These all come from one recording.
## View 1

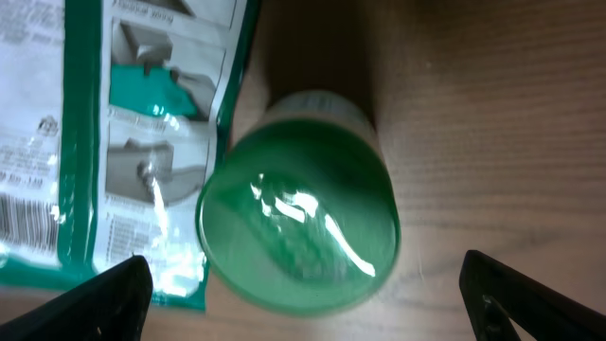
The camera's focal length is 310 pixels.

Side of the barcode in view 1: left.
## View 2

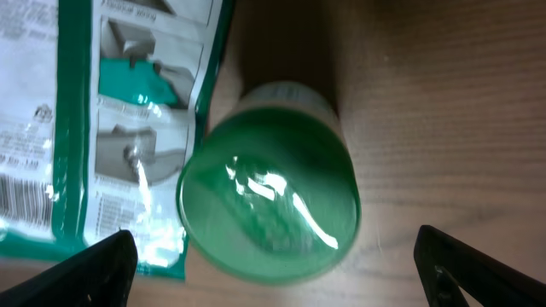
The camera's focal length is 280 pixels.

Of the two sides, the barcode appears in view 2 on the left.
